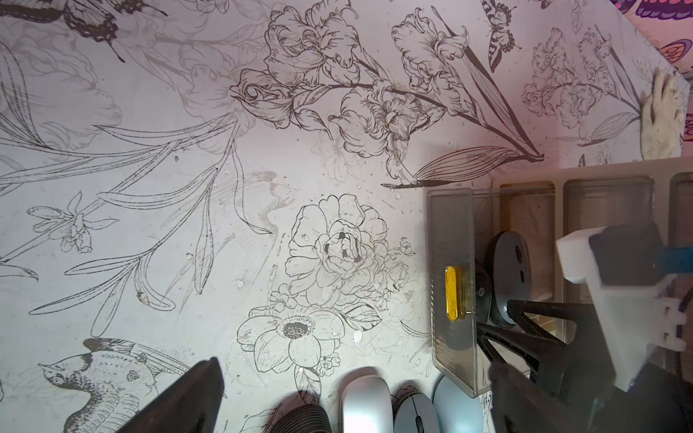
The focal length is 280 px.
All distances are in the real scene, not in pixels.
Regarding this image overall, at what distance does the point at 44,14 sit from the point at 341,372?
0.34 m

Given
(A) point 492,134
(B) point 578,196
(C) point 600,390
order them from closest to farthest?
(C) point 600,390 → (B) point 578,196 → (A) point 492,134

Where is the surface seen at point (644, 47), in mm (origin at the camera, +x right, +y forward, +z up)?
(553, 508, 292)

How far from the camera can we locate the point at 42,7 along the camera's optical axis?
19.1 centimetres

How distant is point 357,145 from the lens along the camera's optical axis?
28.3 cm

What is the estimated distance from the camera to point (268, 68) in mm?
248

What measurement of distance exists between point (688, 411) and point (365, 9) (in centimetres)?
36.9

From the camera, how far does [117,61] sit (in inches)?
8.16

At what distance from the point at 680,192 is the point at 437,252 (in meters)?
0.19

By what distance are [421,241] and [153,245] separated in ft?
0.82

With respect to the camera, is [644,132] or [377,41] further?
[644,132]

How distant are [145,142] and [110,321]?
0.12 m

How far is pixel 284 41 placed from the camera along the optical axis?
0.827ft

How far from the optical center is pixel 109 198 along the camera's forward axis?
0.682 ft

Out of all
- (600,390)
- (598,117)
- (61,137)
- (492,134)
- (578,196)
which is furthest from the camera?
(598,117)

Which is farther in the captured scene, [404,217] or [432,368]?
[432,368]

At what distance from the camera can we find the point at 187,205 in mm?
227

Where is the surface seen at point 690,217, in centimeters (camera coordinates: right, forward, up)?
(24.8, 19.5, -0.1)

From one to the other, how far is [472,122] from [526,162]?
113 millimetres

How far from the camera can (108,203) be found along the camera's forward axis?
20.8cm

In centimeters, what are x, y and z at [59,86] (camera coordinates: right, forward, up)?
(-19.0, 19.5, 8.1)

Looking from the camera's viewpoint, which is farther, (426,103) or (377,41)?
(426,103)

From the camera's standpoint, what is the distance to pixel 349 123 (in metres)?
0.28
